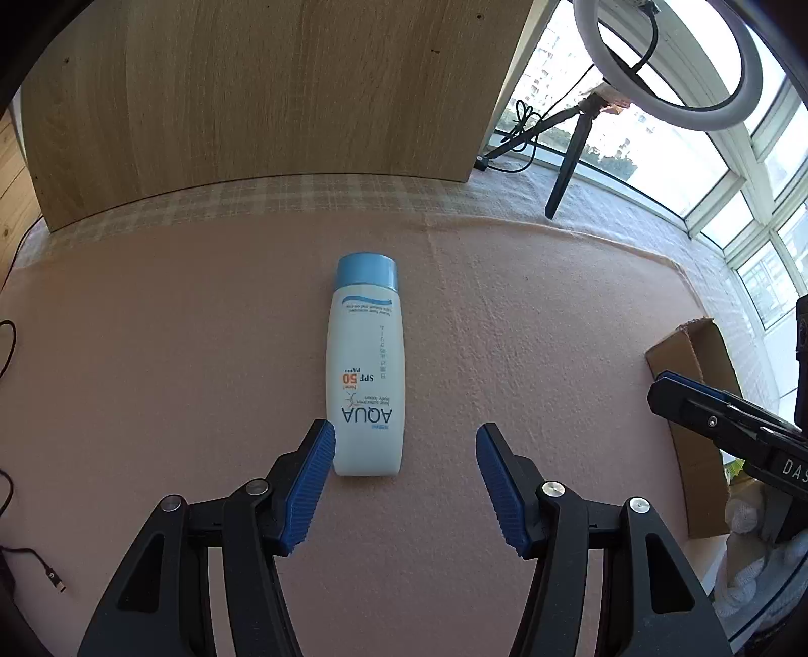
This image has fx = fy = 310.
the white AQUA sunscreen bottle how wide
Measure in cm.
4.0cm.

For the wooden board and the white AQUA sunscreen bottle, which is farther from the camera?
The wooden board.

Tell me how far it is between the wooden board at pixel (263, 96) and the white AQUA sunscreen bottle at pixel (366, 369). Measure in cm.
26.5cm.

